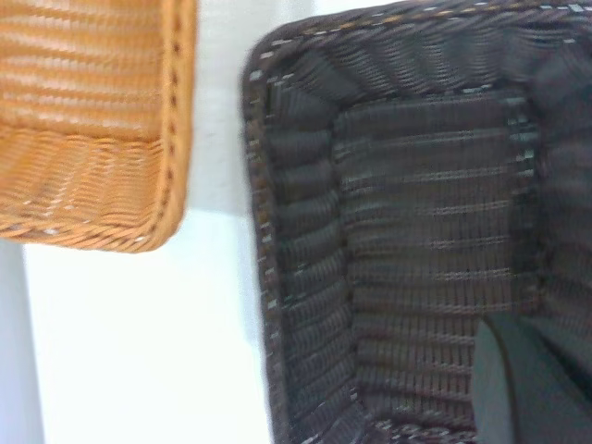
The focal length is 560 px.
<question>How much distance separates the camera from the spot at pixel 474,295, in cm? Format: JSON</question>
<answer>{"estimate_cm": 37.8}</answer>
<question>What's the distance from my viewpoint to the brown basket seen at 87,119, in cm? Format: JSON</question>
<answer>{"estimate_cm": 47.9}</answer>
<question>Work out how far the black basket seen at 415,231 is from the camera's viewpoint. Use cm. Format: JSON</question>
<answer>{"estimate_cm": 38.6}</answer>
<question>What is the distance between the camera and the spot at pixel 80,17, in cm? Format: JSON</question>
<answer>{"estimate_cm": 46.6}</answer>
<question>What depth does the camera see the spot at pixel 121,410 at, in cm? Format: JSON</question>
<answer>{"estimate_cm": 52.2}</answer>
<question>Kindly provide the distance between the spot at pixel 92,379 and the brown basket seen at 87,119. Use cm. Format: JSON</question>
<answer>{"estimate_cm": 23.7}</answer>
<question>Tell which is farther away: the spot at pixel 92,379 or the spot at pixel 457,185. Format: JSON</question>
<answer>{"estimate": "spot at pixel 92,379"}</answer>
